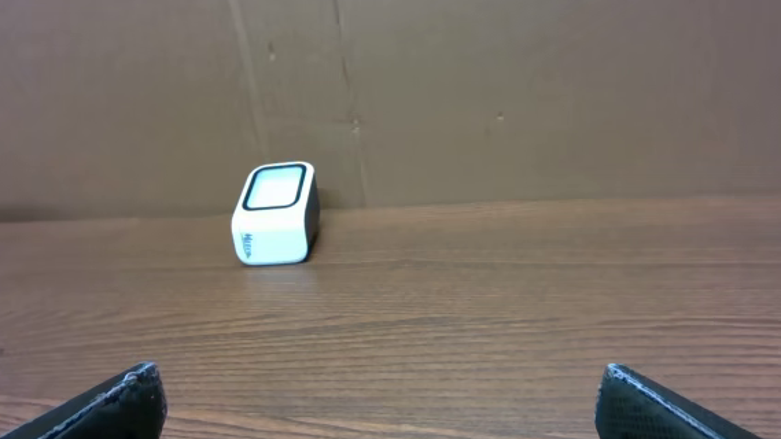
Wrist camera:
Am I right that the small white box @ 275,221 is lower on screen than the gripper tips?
no
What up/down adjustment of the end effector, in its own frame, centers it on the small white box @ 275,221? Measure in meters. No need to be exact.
0.14 down
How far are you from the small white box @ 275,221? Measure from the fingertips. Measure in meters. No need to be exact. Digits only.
0.44
